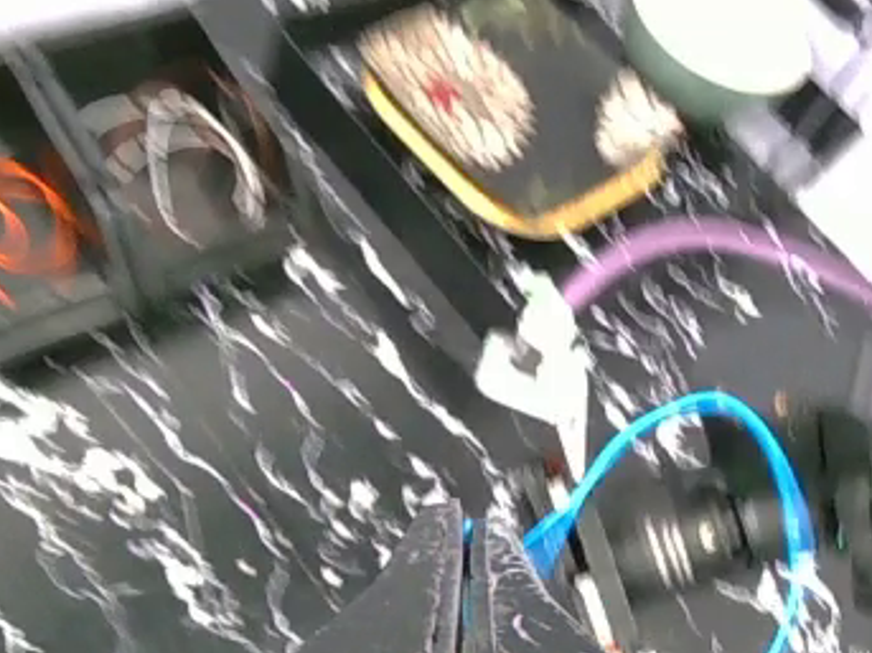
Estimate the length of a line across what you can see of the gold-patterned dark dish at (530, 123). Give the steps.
Real size ≈ 21.8 cm
Edges: (418, 8), (620, 209)
Size in pixels = √((620 - 418)² + (209 - 8)²) = 285 px
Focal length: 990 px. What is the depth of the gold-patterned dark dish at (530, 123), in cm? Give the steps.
Distance = focal length · real size / size in pixels = 990 · 21.8 / 285 = 75.7 cm
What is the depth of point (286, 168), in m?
0.631
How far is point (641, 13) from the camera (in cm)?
75.6
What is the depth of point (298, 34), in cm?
69.4
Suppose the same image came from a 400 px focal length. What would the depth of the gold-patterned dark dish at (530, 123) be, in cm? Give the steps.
Distance = focal length · real size / size in pixels = 400 · 21.8 / 285 = 30.6 cm
